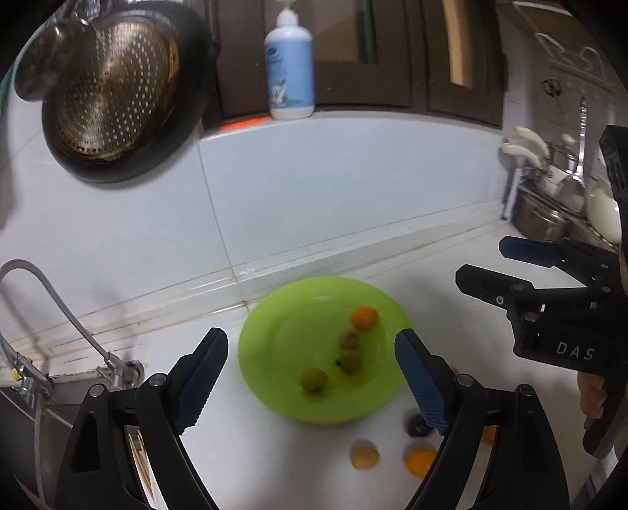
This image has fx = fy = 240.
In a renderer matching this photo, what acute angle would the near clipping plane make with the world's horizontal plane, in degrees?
54
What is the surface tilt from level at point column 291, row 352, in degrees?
3
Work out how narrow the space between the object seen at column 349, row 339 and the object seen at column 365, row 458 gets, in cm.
11.8
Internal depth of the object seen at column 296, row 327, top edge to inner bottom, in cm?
1.5
